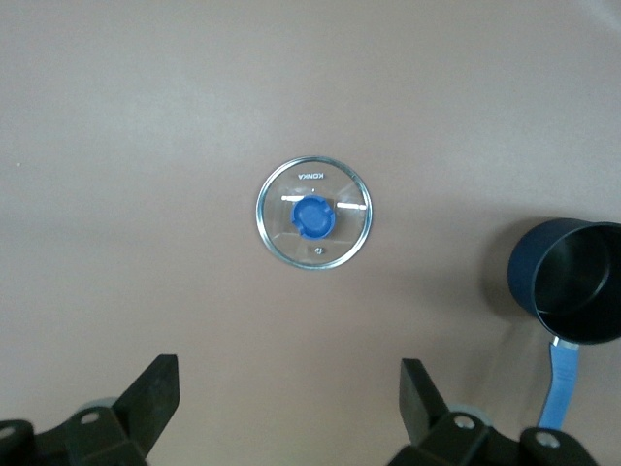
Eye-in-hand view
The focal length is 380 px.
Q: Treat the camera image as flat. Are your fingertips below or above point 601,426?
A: The fingertips appear above point 601,426 in the camera image.
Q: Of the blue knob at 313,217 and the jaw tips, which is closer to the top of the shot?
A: The blue knob at 313,217 is closer to the top edge than the jaw tips.
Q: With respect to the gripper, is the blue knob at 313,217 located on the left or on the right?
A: Should be right.
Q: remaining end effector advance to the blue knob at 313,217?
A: Close to 35.7cm.
